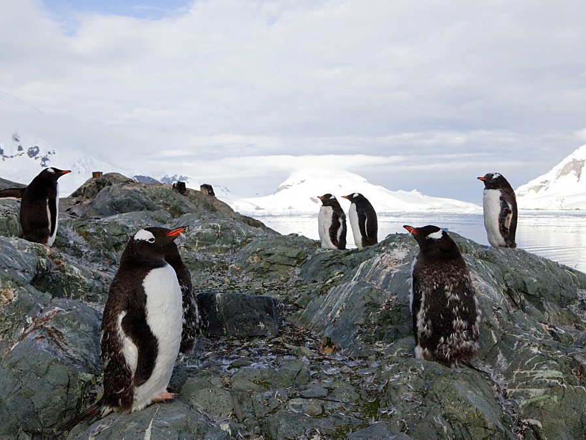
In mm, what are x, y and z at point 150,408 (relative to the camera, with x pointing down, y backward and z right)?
(1556, -3810, -1180)

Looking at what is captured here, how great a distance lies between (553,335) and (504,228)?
3025 millimetres

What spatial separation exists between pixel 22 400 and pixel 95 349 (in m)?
0.86

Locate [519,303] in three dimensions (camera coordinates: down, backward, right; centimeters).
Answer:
(132, -710, 359)

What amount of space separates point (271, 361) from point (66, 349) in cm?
214

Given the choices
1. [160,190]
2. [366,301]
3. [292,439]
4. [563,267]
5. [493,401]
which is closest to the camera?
[292,439]

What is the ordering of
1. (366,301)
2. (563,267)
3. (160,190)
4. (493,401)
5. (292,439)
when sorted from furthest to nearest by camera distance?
(160,190), (563,267), (366,301), (493,401), (292,439)

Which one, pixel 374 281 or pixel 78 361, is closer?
pixel 78 361

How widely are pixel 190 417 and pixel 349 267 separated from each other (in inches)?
214

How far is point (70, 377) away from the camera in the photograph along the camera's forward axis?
13.8ft

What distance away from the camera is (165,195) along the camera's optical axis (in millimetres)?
17095

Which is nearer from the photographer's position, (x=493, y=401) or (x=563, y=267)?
(x=493, y=401)

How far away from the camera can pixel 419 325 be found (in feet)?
16.4

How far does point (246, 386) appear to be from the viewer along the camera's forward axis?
14.5ft

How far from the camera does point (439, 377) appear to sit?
421 centimetres

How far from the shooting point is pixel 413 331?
5.34 meters

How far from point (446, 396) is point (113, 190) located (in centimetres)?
1466

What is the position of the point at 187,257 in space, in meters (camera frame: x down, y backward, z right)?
(0.84, -10.11, -2.33)

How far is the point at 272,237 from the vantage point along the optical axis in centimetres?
1103

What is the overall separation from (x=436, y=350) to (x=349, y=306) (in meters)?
1.70

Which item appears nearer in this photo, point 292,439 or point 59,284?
point 292,439

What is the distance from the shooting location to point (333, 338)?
6.07m

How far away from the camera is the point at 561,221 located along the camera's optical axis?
42.4 metres
